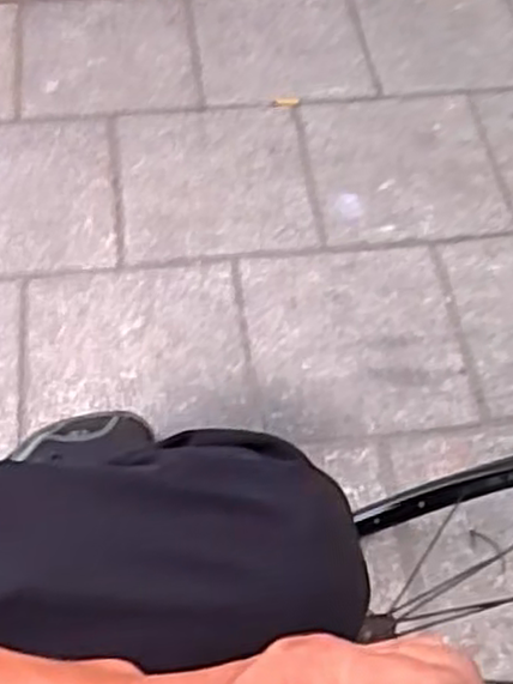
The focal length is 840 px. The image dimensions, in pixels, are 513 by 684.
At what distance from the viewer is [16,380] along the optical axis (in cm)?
91.3

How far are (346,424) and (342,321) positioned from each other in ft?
0.425

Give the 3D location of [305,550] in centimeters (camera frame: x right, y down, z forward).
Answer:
(2.4, 10.1, 42.4)

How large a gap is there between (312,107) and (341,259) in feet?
0.822

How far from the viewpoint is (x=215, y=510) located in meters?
0.426

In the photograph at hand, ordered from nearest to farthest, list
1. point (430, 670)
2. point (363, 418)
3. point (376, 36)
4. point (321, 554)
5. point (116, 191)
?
point (430, 670) → point (321, 554) → point (363, 418) → point (116, 191) → point (376, 36)

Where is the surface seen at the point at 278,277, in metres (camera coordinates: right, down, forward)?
(0.027, -0.078, 1.008)

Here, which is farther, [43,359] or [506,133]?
[506,133]

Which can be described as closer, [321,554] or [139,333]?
[321,554]

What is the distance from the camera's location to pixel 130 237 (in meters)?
1.019

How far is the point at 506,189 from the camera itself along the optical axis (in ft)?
3.516

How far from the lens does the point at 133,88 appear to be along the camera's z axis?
113.6 centimetres

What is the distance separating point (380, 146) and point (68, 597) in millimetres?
830

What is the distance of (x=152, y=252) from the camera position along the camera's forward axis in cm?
100.5

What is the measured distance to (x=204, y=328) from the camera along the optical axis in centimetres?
95.9

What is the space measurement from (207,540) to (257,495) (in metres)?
0.036

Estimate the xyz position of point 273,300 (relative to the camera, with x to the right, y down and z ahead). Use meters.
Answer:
(0.020, -0.050, 0.992)

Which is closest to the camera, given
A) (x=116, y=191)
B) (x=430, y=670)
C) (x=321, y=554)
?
(x=430, y=670)

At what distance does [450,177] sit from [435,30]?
0.923 ft

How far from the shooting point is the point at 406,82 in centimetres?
116.8

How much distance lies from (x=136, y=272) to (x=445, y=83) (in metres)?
0.527

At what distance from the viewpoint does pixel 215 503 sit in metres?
0.428

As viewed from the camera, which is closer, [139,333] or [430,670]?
[430,670]
